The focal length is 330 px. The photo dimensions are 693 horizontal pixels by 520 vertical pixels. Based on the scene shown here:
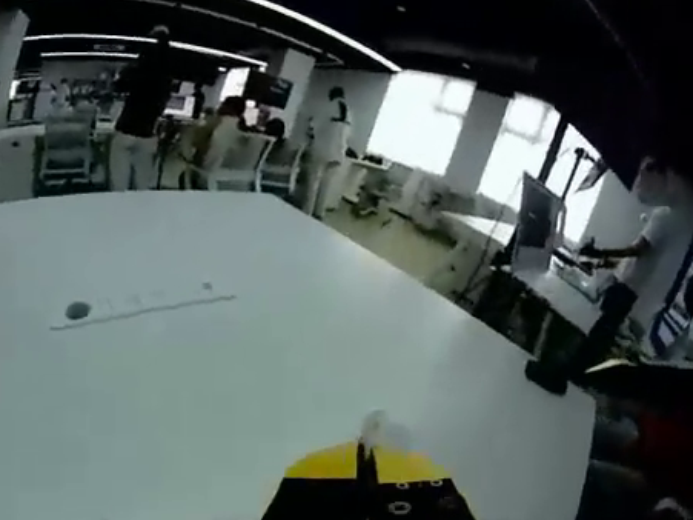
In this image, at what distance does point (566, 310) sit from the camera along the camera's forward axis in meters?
0.63

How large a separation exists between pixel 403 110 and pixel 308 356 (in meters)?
5.58

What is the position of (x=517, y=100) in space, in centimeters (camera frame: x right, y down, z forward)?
(251.3, -248.7, 402.2)

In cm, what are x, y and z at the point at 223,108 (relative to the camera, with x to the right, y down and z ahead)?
(-96.1, -119.3, 221.9)

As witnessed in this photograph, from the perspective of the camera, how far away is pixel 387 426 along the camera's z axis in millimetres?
331

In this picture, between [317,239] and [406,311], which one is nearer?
[406,311]

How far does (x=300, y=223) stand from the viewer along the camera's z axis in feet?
3.06

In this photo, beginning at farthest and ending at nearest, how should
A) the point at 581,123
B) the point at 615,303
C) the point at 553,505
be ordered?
the point at 615,303 → the point at 581,123 → the point at 553,505

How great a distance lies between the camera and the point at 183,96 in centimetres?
277.3

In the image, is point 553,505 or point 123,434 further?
point 553,505

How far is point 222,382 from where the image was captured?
0.32m

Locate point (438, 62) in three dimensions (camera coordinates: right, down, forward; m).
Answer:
(1.433, -3.273, 4.469)

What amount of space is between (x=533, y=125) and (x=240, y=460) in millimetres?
5114

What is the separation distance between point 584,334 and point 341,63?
272.06 inches

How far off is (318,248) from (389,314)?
0.29 m

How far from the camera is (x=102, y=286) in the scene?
393mm

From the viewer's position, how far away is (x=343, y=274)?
2.258 feet

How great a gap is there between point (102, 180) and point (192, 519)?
3135mm

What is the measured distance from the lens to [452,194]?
4549 mm

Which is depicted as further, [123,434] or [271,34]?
[271,34]

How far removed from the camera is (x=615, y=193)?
3.21 m

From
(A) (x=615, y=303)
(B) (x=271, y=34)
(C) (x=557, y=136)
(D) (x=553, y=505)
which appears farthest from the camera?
(B) (x=271, y=34)

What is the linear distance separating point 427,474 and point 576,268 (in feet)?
5.81
